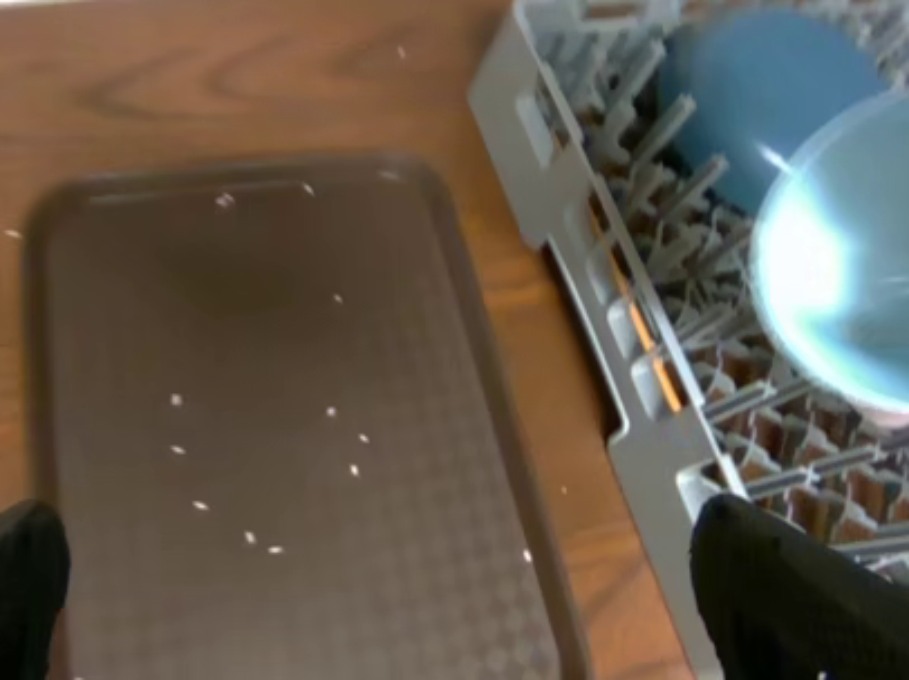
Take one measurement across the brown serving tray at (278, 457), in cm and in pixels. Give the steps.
Physical size ≈ 30.0 cm
Edges: (35, 448), (510, 413)
Size in the image = √((510 - 35)² + (448 - 413)²) = 476 px
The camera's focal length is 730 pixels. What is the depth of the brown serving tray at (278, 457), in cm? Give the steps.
Distance = focal length × physical size / size in the image = 730 × 30.0 / 476 = 46.0 cm
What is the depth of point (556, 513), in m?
0.474
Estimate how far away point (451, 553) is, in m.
0.448
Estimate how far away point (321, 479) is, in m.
0.452
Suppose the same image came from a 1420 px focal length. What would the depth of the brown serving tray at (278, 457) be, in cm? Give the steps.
Distance = focal length × physical size / size in the image = 1420 × 30.0 / 476 = 89.5 cm
